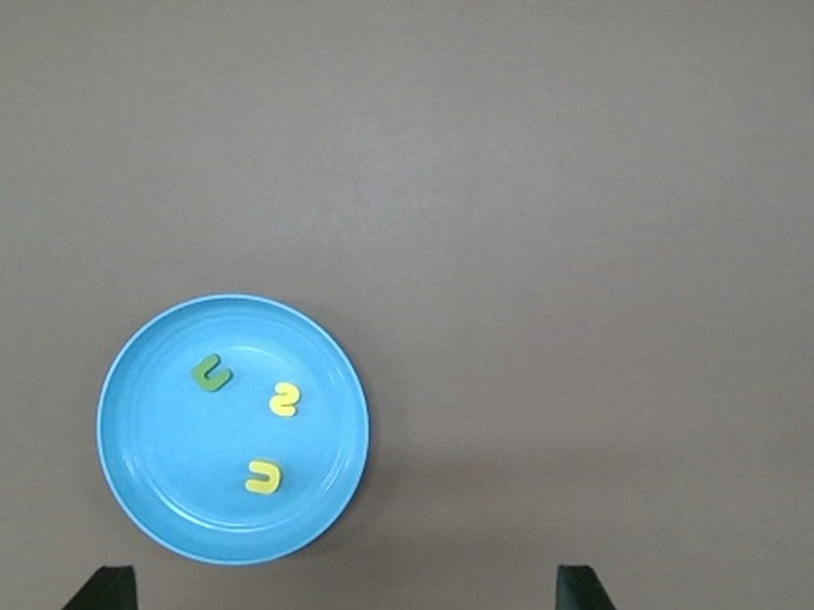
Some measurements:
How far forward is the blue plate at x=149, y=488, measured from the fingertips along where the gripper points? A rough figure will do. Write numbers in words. thirty-six centimetres
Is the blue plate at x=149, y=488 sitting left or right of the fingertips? left
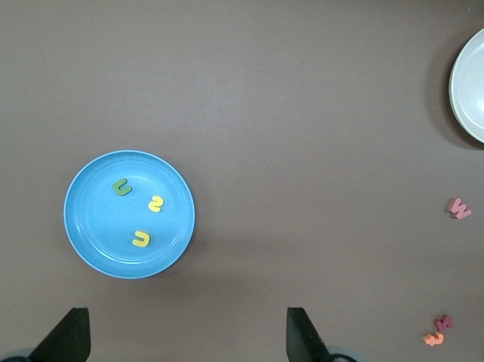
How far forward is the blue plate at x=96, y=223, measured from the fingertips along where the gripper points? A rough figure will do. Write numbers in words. thirty-six centimetres
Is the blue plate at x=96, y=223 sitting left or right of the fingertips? left
